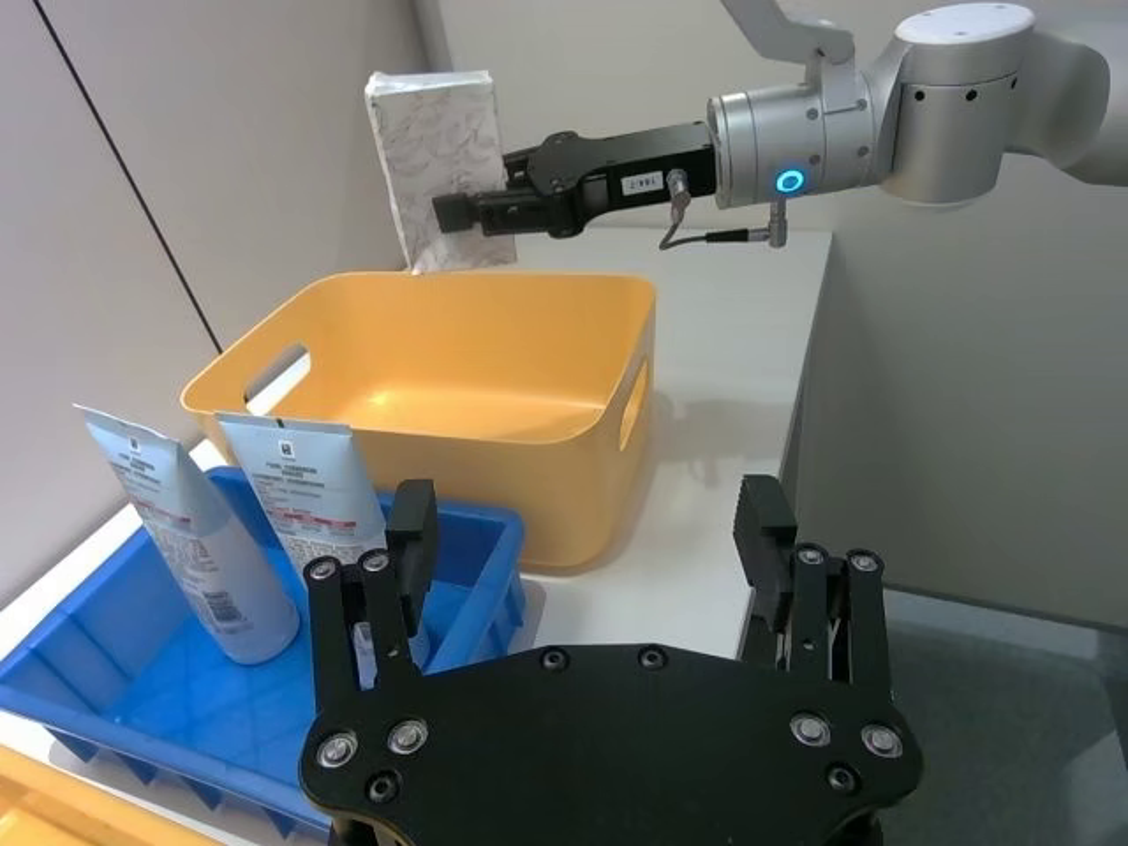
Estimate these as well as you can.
What does the tube measure across? Answer: 43 mm
how far is the tube located at (178, 512) from the carton located at (437, 141) in real life Answer: 225 mm
